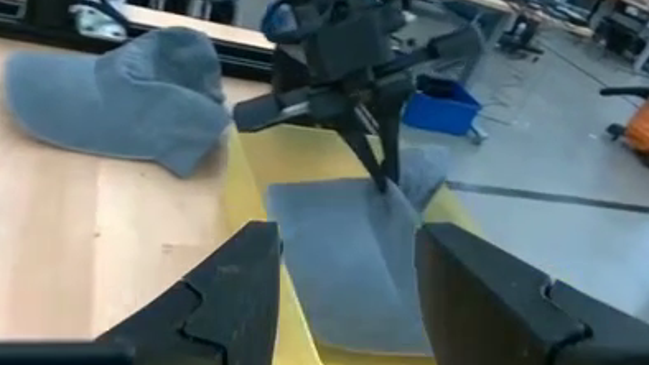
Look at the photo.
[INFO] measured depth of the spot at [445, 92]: 307 cm
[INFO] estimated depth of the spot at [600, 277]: 234 cm
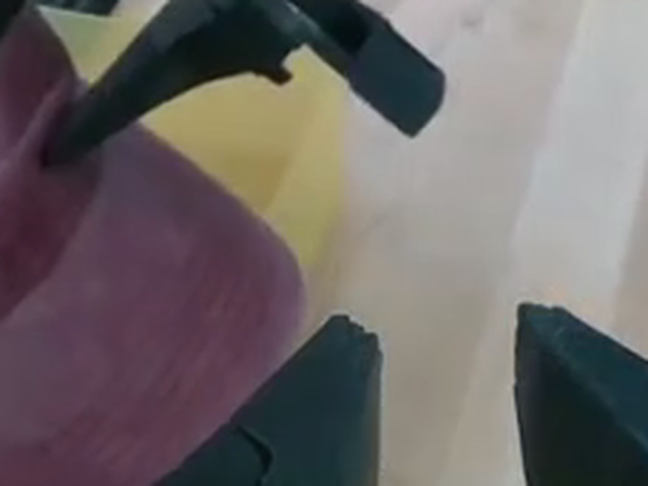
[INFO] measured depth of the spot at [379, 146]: 43 cm
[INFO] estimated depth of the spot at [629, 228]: 38 cm
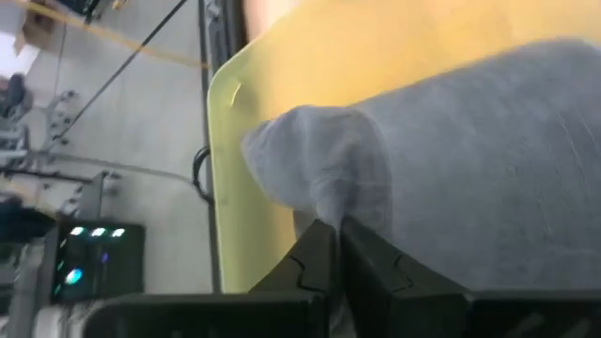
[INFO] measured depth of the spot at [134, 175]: 232 cm
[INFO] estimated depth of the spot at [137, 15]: 300 cm
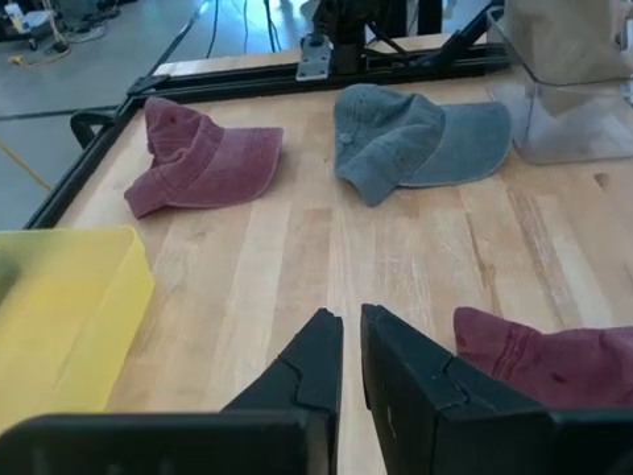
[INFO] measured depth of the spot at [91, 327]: 32 cm
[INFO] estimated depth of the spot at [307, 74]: 68 cm
